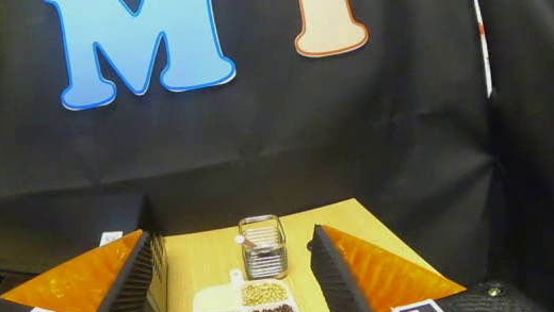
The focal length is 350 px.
How far off is the point at x=63, y=97 from whoever took this picture? I need it in cm. Answer: 55 cm.
At what distance from the camera does the point at x=109, y=53 appear? I need it in cm. Answer: 54 cm.
Would the point at x=177, y=220 be farther from the viewpoint than the point at x=71, y=13? (yes/no) Answer: Yes.
Which one is more distant from the lens: the point at x=58, y=70 or the point at x=294, y=219? Answer: The point at x=294, y=219.
I'd like to know the distance between the point at x=177, y=220 and the point at x=237, y=103. I need it in cm. Answer: 32 cm.
What's the camera depth reading for the point at x=237, y=103? I need it in cm. Answer: 65 cm.
